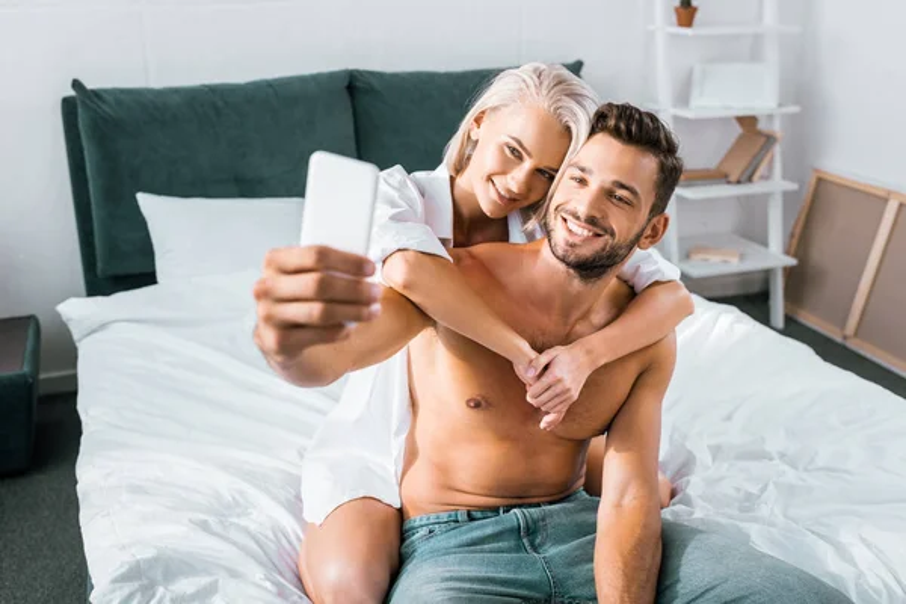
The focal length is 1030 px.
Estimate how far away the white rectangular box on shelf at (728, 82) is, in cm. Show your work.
Opposite edges: (690, 85), (778, 85)
Physical span ≈ 33.4 cm
Span in the image = 778 - 690 = 88 px
Depth = focal length × physical span / span in the image = 1030 × 33.4 / 88 = 390.9 cm
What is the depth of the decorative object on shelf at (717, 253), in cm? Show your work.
Opposite edges: (687, 253), (741, 256)
Physical span ≈ 20.8 cm
Span in the image = √((741 - 687)² + (256 - 253)²) = 54 px
Depth = focal length × physical span / span in the image = 1030 × 20.8 / 54 = 396.7 cm
